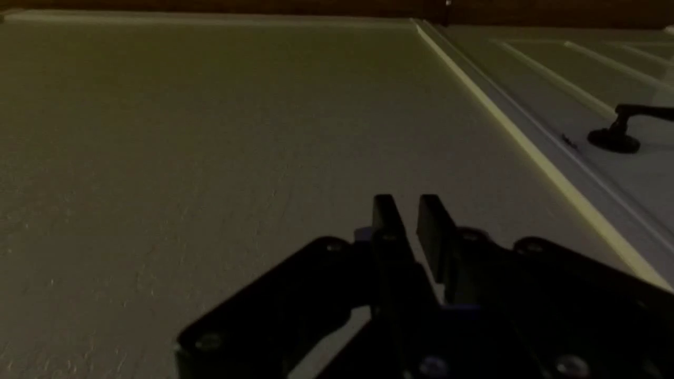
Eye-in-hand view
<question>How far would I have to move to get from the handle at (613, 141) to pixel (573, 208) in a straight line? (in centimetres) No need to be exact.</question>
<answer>around 19 centimetres</answer>
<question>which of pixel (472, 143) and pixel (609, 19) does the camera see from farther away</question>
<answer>pixel (609, 19)</answer>
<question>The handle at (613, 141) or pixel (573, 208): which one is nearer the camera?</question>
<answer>pixel (573, 208)</answer>
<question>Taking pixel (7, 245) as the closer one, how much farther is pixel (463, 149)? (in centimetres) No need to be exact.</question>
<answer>around 18 centimetres</answer>
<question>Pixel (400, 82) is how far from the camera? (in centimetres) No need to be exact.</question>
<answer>around 74 centimetres</answer>
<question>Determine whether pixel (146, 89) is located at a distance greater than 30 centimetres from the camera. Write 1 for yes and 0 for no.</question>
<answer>1</answer>
